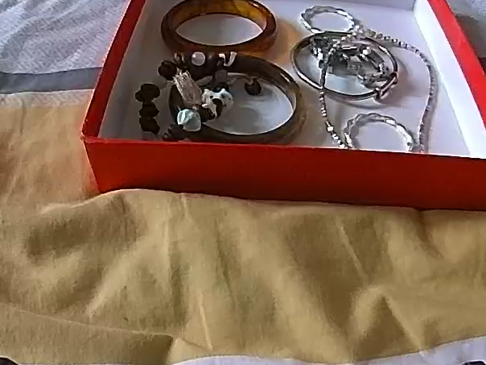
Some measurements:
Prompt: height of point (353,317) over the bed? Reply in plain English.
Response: It's 0.0 cm up.

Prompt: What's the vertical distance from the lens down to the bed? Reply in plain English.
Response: It's 17.3 cm up.

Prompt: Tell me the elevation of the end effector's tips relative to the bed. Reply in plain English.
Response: I'd estimate 4.9 cm.

